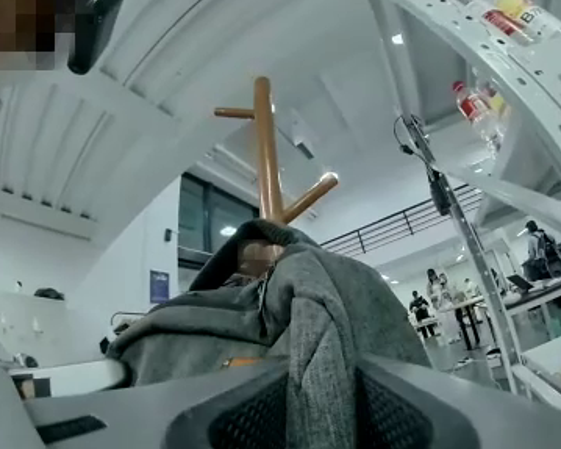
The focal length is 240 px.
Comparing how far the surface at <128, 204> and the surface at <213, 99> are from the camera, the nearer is the surface at <213, 99>.
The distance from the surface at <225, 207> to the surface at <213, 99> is 3.94 m.
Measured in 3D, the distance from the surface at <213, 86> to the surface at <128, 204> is 1.49 m.
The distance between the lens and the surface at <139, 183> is 2.15 m.
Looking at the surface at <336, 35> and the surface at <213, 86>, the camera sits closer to the surface at <336, 35>.
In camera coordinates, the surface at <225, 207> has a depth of 5.57 m.
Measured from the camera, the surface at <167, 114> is 1.74 m away.
